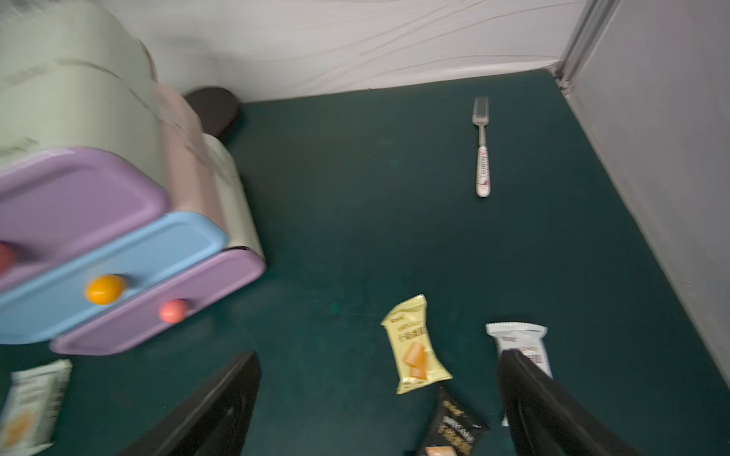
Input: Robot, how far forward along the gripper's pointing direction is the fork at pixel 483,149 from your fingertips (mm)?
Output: roughly 347 mm
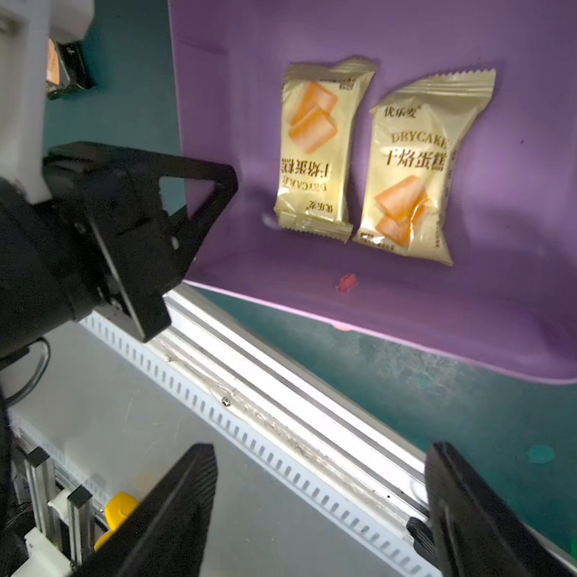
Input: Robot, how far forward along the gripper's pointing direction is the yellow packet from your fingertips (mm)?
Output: roughly 171 mm
